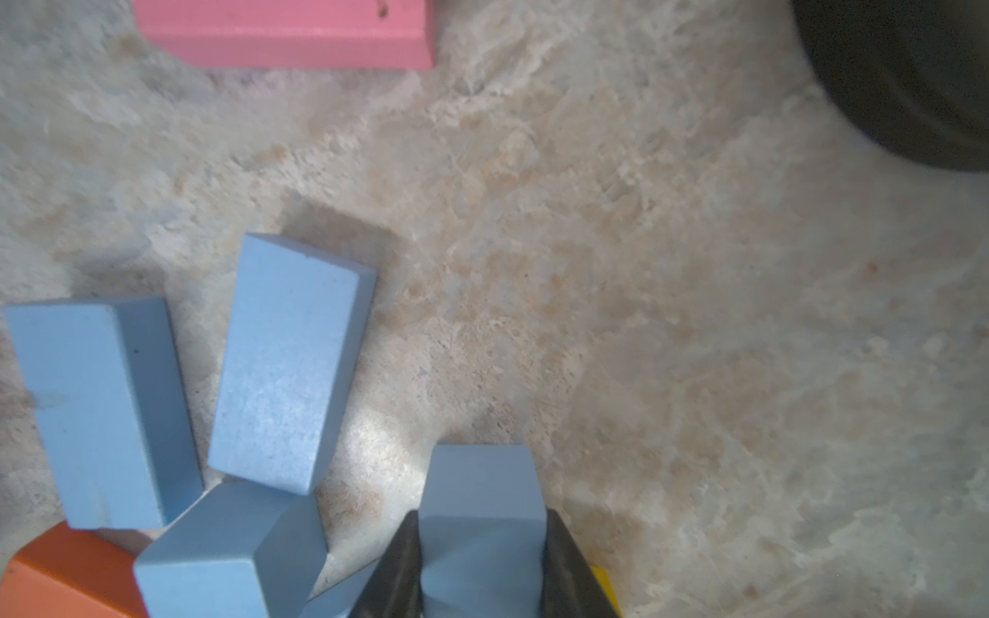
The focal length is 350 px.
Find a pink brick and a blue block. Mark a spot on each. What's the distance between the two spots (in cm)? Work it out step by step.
Pink brick: pixel (218, 33), depth ≈ 7.4 cm
Blue block: pixel (94, 348), depth ≈ 8.9 cm
Offset in the image plane ≈ 7.7 cm
Depth offset = 8.9 - 7.4 = 1.5 cm
Straight-line distance = sqrt(offset in the image plane^2 + depth offset^2) = sqrt(7.7^2 + 1.5^2) = 7.8 cm
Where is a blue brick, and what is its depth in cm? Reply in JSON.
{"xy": [238, 559], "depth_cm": 8.5}
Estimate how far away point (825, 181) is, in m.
0.093
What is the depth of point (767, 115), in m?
0.090
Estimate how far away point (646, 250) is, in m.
0.098
